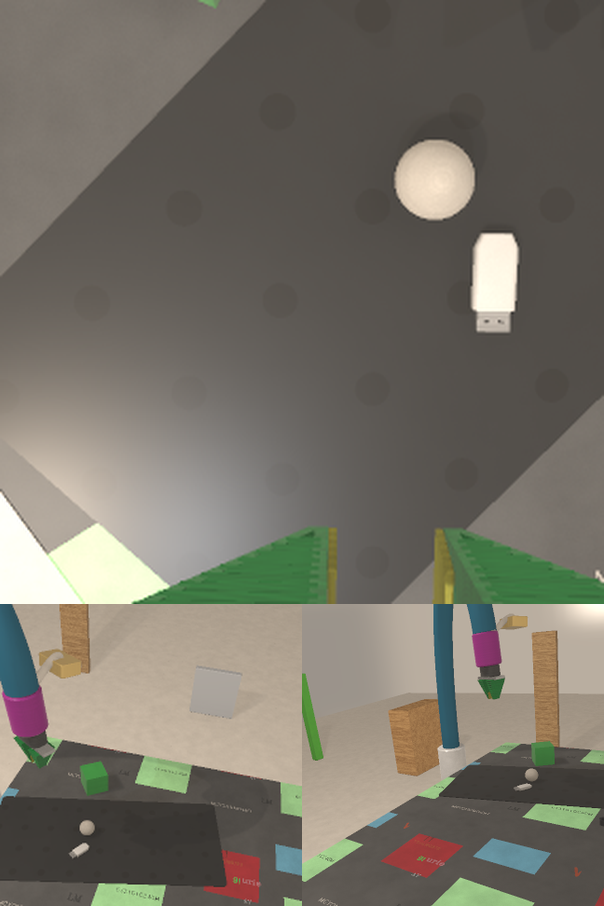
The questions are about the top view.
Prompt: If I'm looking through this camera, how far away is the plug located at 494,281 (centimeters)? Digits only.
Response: 36.4

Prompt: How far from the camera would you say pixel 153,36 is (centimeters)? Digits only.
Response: 35.4

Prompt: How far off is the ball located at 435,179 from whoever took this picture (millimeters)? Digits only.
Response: 333

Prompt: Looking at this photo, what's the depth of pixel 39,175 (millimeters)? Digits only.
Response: 362

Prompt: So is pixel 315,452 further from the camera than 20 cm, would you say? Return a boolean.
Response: True

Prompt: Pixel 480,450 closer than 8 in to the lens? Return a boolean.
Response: False

